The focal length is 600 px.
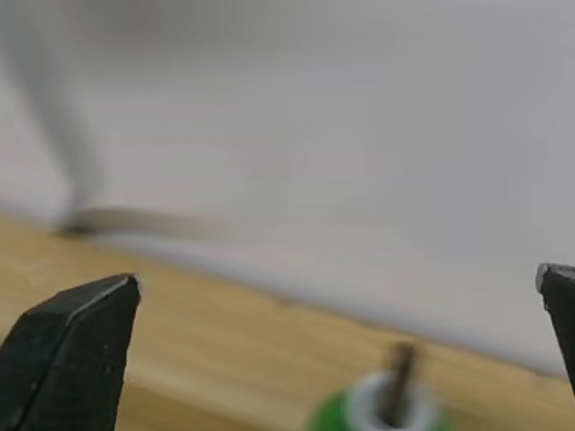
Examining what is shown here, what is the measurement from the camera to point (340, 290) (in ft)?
0.759

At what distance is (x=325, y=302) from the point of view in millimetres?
239

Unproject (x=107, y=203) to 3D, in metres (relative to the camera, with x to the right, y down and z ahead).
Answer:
(-0.076, -0.005, 0.252)

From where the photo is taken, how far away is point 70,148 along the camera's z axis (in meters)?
0.238

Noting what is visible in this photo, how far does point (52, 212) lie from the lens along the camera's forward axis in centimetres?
27.2

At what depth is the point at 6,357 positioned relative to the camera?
0.071 metres

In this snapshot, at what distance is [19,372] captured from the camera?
6.8 centimetres

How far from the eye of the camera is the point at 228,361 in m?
0.222

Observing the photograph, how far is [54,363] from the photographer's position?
0.228ft

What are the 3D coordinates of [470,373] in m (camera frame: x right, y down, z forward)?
(0.066, 0.057, 0.214)

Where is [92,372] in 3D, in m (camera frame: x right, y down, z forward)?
(-0.026, 0.021, 0.080)

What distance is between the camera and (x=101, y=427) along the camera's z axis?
0.082 m
